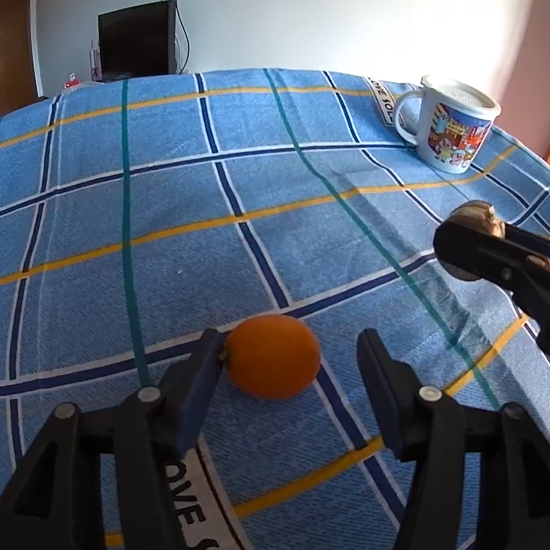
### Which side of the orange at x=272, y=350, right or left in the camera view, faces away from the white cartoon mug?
Left

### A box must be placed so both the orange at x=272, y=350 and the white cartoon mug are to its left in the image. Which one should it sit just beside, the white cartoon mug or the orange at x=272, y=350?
The white cartoon mug

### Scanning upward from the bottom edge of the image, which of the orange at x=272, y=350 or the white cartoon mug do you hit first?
The orange

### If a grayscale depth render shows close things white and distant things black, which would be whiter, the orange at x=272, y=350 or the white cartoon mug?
The orange

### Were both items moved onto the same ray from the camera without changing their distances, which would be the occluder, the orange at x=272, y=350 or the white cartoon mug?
The orange

